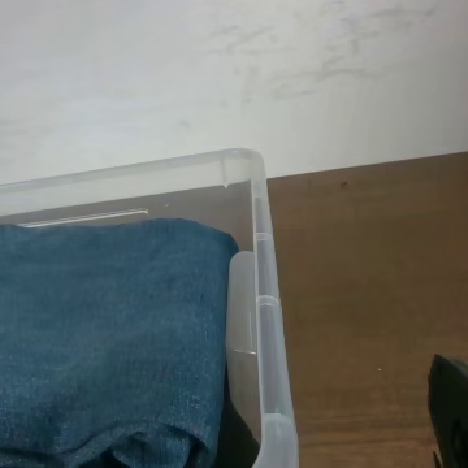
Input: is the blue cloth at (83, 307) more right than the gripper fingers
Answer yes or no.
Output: no
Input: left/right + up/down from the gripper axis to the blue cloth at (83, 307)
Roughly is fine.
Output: You'd move 7 centimetres to the left and 7 centimetres down.
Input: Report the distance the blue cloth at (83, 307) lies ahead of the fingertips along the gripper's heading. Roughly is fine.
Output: Close to 14 centimetres.
